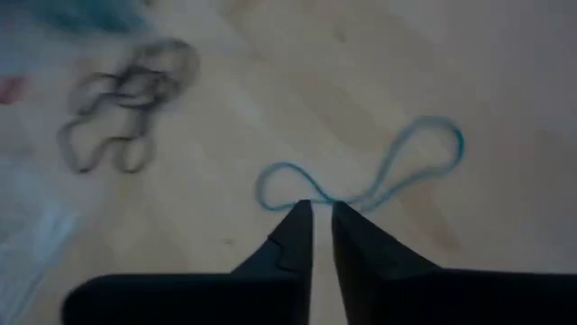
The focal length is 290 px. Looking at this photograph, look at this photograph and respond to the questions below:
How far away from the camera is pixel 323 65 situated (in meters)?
0.218

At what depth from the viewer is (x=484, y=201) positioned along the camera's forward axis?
0.168 m

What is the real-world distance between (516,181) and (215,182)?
0.203 m

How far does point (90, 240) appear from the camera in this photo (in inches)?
11.03

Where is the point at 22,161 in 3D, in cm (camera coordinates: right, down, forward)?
(-31.7, -0.3, 34.1)

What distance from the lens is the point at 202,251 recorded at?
9.14 inches

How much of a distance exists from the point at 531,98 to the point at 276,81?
0.166 metres

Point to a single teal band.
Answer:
[373, 188]

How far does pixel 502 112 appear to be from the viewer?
0.561 ft

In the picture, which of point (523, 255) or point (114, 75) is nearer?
point (523, 255)

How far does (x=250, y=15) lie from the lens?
251mm

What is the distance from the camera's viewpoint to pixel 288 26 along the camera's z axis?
235 mm

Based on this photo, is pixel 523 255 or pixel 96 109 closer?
pixel 523 255

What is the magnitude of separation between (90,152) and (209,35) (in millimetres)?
173

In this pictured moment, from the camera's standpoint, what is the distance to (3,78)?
1.259 feet

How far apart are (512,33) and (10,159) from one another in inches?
20.19

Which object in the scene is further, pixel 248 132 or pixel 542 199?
pixel 248 132

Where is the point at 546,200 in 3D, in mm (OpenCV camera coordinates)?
(140, 20, 157)
